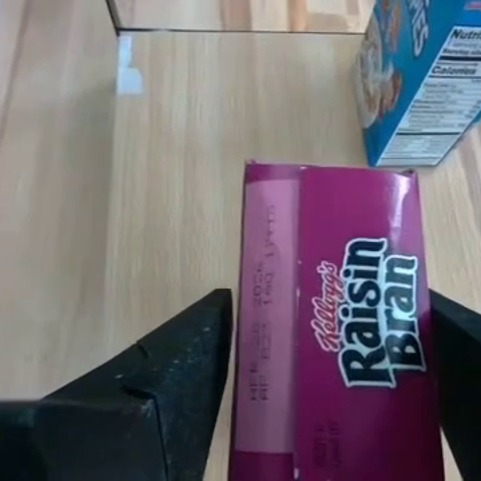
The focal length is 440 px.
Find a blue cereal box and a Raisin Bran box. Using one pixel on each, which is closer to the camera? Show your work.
Blue cereal box: pixel (448, 48), depth ≈ 16.3 cm
Raisin Bran box: pixel (336, 408), depth ≈ 8.2 cm
Depths: 8.2 < 16.3
Closer: Raisin Bran box
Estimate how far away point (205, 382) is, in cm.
8.2
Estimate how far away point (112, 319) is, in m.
0.202
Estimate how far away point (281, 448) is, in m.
0.080
